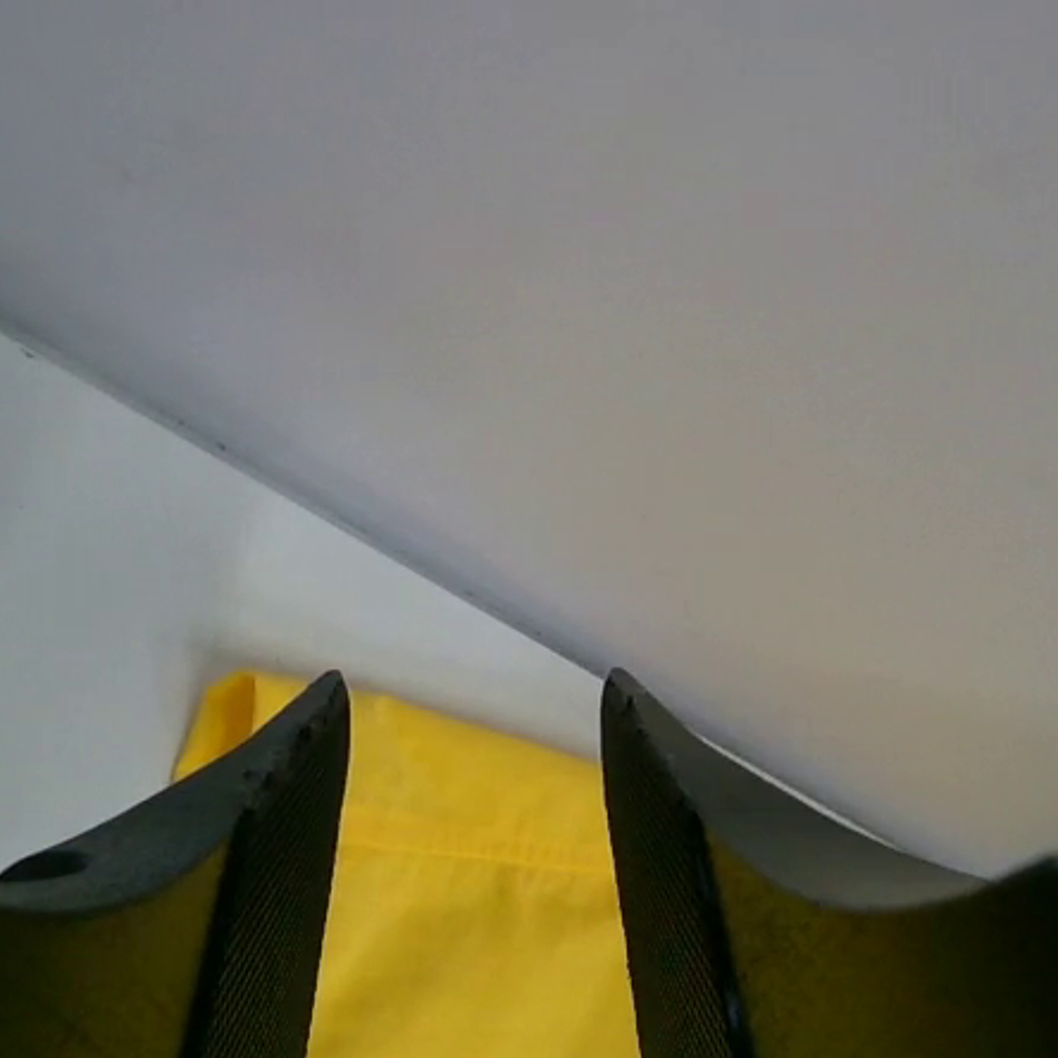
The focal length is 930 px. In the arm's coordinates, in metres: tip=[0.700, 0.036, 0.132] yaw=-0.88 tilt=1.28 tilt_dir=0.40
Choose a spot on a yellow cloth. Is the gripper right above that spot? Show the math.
Yellow cloth: at (470, 994)
Where the gripper would land: (172, 745)
Error right in the picture ≈ 0.096 m
Error up in the picture ≈ -0.065 m
Picture right, in the arm's axes = (cos(yaw), sin(yaw)) = (cos(-0.88), sin(-0.88)) = (0.637, -0.771)
Picture up, in the arm's axes = (-sin(yaw), cos(yaw)) = (0.771, 0.637)
Move = error right × picture right + error up × picture up = 0.096 × (0.637, -0.771) + (-0.065) × (0.771, 0.637) = (0.011, -0.115) m
New position = tip + move = (0.700, 0.036) + (0.011, -0.115) = (0.711, -0.079) m
Length of the move = √(0.011² + (-0.115)²) = 0.116 m
Lined up (within 0.02 m)? 0.116 ≥ 0.02, so no
